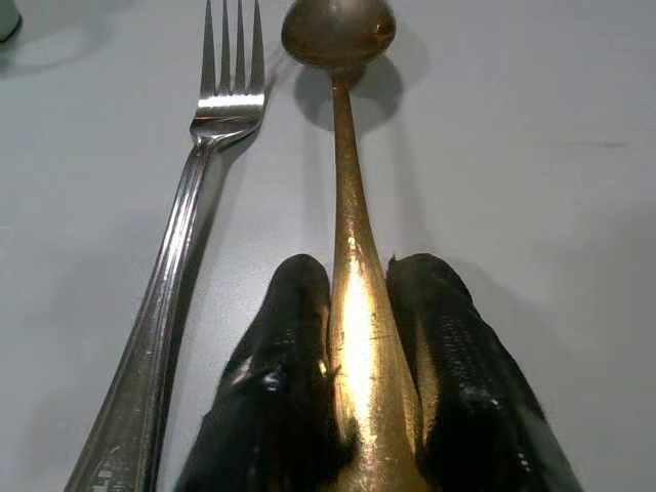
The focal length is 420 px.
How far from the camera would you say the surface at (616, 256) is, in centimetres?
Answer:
About 10.9 cm
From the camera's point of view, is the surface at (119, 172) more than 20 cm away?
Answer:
No
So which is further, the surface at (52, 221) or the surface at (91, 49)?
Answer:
The surface at (91, 49)
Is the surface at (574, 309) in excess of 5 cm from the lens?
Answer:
Yes
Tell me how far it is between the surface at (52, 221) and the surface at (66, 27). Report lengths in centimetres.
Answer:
About 12.2 cm
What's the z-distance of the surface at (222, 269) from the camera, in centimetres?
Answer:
About 11.6 cm
